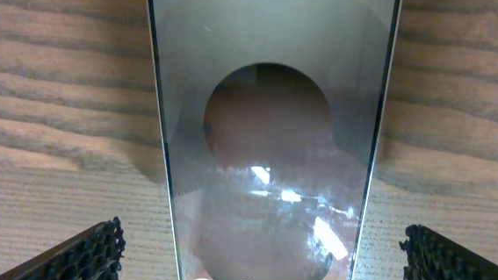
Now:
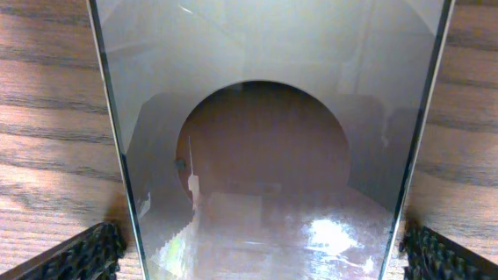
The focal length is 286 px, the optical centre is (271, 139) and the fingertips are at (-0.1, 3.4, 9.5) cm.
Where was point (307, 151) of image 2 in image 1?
[303, 121]
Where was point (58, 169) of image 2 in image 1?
[109, 136]
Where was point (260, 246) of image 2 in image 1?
[265, 196]
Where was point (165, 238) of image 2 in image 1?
[191, 190]
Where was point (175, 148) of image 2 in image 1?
[203, 116]
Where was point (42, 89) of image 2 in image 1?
[105, 73]
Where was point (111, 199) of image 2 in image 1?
[149, 161]
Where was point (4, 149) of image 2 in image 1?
[70, 119]
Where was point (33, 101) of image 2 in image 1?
[97, 81]
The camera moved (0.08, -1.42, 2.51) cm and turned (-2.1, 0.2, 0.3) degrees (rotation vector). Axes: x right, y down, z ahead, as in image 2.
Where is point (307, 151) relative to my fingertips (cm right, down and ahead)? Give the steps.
In image 1: (303, 121)
Lens distortion: small
Without the rotation = (303, 121) rotated by (2.1, -0.2, -0.3) degrees = (302, 110)
Shift in y = 110 − 151 = -41 px
Pixels from centre = 110 − 139 = -29 px
Depth = (focal length × move down − pixels from centre × move ahead) / shift = (286 × (-1.42) − (-29) × 2.51) / (-41) = (-406.12 − (-72.79)) / (-41) = -333.33 / (-41) = 8.1 cm
Right of the camera = (x − centre x) × depth / focal length = (307 − 271) × 8.1 / 286 = 1.0 cm
Down from the camera = (y − centre y) × depth / focal length = (151 − 139) × 8.1 / 286 = 0.3 cm
Offset = (right, down, depth) − fingertips = (1.0, 0.3, 8.1) − (-0.1, 3.4, 9.5) = (1.1, -3.1, -1.4) cm
Would the fingertips close on that exact spot? no
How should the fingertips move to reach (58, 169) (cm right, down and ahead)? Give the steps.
In image 1: (109, 136)
Lens distortion: small
Without the rotation = (109, 136) rotated by (2.1, -0.2, -0.3) degrees = (107, 126)
Shift in x = 107 − 58 = 49 px
Pixels from centre = 107 − 271 = -164 px
Depth = (focal length × move right − pixels from centre × move ahead) / shift = (286 × 0.08 − (-164) × 2.51) / 49 = (22.88 − (-411.64)) / 49 = 434.52 / 49 = 8.9 cm
Right of the camera = (x − centre x) × depth / focal length = (58 − 271) × 8.9 / 286 = -6.6 cm
Down from the camera = (y − centre y) × depth / focal length = (169 − 139) × 8.9 / 286 = 0.9 cm
Offset = (right, down, depth) − fingertips = (-6.6, 0.9, 8.9) − (-0.1, 3.4, 9.5) = (-6.5, -2.5, -0.6) cm
Would the fingertips close on that exact spot? no
